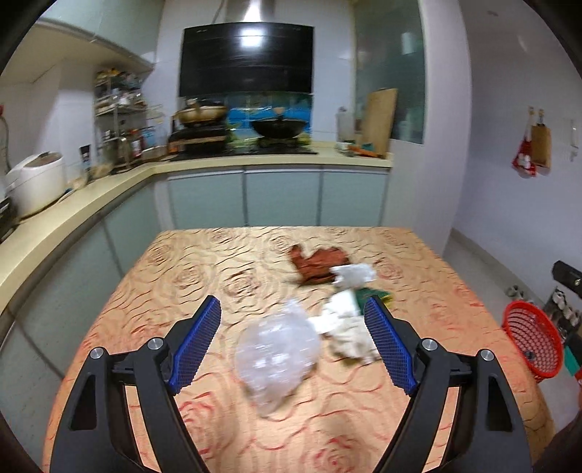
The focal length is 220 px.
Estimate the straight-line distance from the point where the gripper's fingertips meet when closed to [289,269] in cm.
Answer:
25.4

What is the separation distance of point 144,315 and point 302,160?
2.930 feet

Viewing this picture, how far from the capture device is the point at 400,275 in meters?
0.37

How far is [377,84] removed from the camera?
102.2cm

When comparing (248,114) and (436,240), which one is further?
(248,114)

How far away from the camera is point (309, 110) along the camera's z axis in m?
1.34

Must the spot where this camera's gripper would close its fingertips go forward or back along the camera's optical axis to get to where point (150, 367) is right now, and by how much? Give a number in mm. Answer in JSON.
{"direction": "back", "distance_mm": 75}

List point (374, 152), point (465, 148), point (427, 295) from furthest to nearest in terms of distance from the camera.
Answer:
point (374, 152), point (465, 148), point (427, 295)

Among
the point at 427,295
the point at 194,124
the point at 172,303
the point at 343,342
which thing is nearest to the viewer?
the point at 343,342

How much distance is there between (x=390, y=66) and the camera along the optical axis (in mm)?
846

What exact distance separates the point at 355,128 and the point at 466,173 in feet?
4.68

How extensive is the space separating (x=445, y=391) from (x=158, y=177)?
3.619 feet

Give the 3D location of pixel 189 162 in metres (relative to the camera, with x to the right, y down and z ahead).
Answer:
(-0.445, -0.351, 0.873)

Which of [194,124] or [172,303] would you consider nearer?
[172,303]

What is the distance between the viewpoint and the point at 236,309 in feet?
0.97

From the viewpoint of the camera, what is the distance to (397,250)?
1.455 feet

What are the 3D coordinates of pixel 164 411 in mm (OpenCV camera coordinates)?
(-34, 46, 41)

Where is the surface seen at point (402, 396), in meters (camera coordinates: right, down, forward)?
(0.120, 0.166, 0.175)

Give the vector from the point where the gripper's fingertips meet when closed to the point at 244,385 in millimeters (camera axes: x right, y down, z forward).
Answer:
(-48, 115, 65)

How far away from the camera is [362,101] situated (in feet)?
4.03

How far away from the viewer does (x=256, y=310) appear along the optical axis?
0.29m

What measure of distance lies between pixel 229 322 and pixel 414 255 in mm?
384

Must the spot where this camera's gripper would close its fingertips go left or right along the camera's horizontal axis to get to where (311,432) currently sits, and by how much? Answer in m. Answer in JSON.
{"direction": "right", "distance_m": 0.019}

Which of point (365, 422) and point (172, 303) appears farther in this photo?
point (172, 303)

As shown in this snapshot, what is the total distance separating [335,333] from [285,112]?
1.46 meters

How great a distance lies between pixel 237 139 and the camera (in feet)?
4.45

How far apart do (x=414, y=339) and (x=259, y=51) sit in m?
1.53
